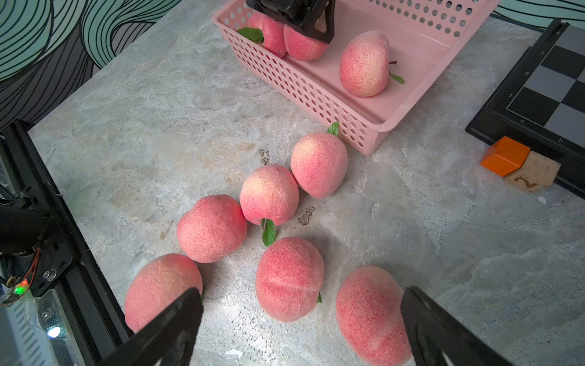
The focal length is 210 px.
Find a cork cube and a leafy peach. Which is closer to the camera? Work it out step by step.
Cork cube: pixel (531, 172), depth ≈ 23.2 cm
Leafy peach: pixel (303, 42), depth ≈ 31.1 cm
Comparison: 23.2 < 31.1
Closer: cork cube
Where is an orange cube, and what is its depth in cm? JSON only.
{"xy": [506, 155], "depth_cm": 24.3}
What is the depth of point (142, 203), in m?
0.338
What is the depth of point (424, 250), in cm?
24.9
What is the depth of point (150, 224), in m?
0.323
